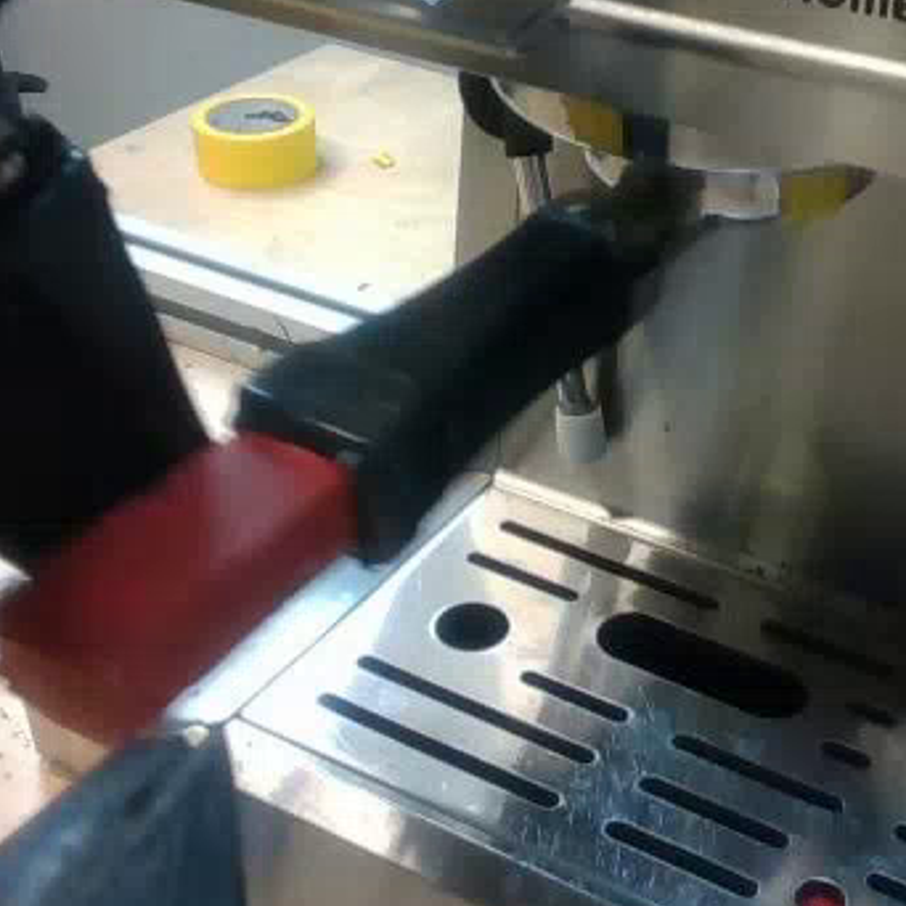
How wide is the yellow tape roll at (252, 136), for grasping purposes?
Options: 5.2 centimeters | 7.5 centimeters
5.2 centimeters
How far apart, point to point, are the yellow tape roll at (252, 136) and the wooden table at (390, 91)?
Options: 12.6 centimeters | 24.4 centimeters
12.6 centimeters
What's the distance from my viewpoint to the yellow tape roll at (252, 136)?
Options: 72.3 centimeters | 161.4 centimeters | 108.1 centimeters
72.3 centimeters
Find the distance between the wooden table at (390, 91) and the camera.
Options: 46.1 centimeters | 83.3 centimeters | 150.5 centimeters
83.3 centimeters
